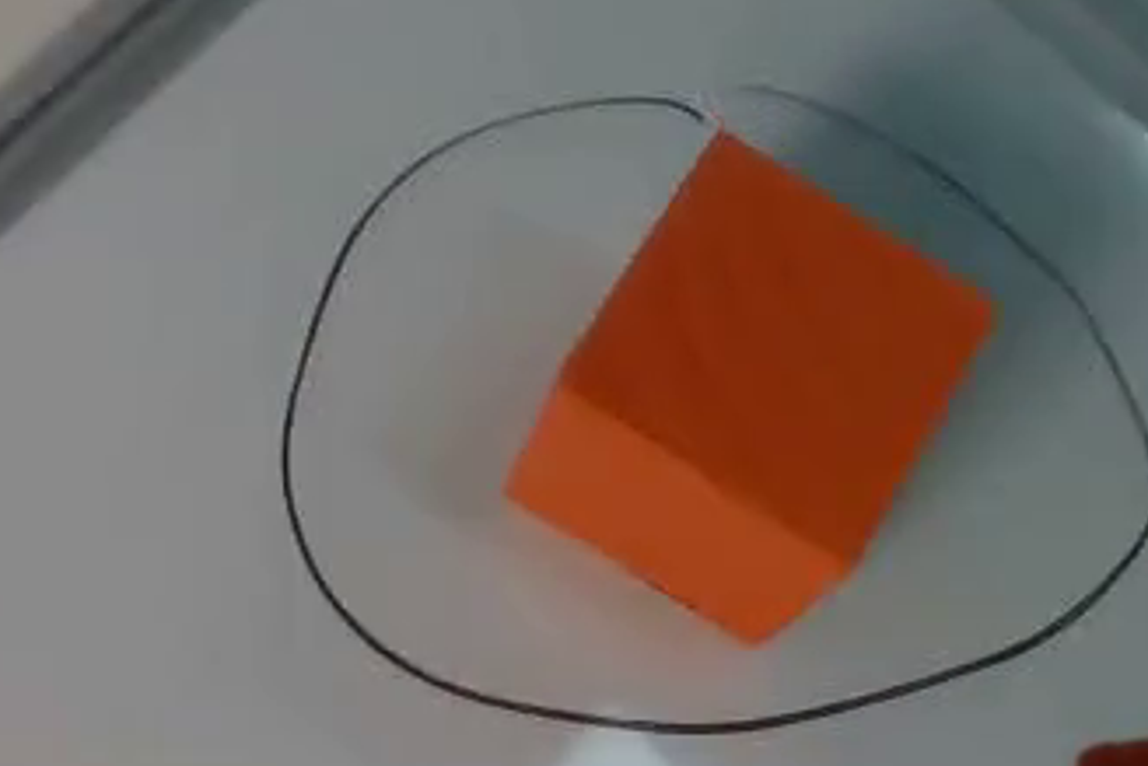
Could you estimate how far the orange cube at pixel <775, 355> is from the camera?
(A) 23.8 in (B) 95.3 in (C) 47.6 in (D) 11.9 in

D

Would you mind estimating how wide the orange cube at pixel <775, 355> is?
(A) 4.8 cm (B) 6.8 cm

A

